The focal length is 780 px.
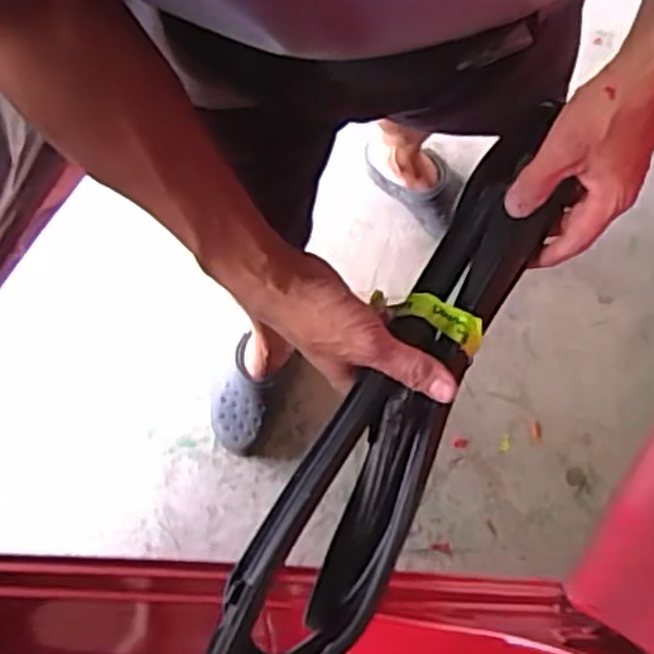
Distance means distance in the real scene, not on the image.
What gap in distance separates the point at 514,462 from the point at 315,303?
87.0 cm

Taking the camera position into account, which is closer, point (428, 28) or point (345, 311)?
point (428, 28)

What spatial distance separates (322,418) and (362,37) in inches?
36.19

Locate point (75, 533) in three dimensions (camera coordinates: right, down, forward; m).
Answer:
(-0.401, 0.329, 1.236)

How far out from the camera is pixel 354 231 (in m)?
1.349

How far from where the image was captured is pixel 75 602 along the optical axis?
1.445 m

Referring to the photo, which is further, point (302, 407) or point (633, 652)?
point (302, 407)

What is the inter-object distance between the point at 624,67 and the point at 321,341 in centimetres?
25.4

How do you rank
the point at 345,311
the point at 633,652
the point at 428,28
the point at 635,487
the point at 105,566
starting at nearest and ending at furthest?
the point at 428,28
the point at 345,311
the point at 633,652
the point at 635,487
the point at 105,566

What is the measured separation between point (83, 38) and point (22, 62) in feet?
0.113

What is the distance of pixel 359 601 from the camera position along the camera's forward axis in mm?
499

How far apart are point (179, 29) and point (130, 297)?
2.579 ft

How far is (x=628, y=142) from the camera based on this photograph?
0.493m

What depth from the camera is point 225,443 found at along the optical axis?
49.66 inches

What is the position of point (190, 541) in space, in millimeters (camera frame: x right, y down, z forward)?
(-224, 350, 1267)

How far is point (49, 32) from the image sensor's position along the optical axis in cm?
40.6

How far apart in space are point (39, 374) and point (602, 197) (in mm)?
957

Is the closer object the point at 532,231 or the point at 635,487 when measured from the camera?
the point at 532,231

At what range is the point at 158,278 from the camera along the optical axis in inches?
49.97

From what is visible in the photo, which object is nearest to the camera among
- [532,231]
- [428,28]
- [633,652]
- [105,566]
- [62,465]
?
[428,28]

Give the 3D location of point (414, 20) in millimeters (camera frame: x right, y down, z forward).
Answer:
(47, -162, 412)

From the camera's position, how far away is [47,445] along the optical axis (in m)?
1.222

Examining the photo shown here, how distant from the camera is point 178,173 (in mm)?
465
